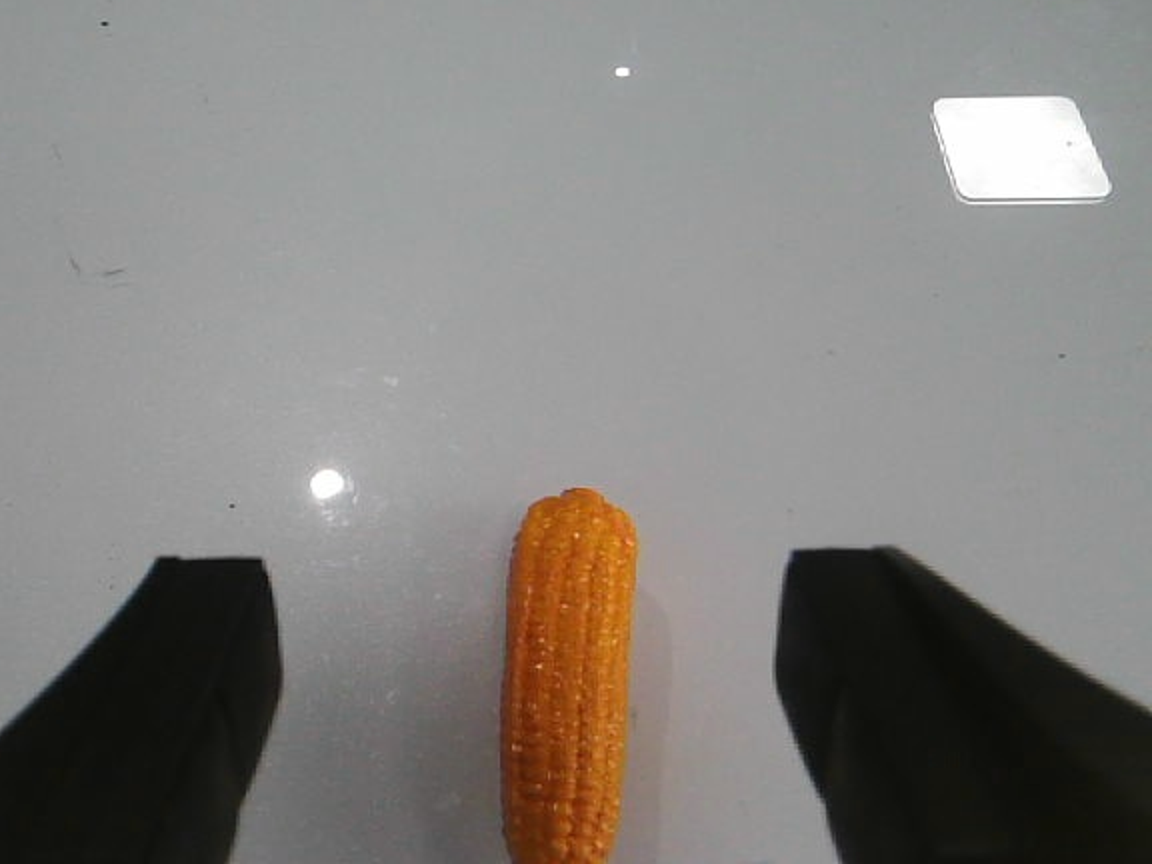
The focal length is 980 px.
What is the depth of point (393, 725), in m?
0.36
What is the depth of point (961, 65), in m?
0.56
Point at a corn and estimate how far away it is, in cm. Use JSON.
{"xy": [573, 583], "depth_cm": 34.0}
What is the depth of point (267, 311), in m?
0.48
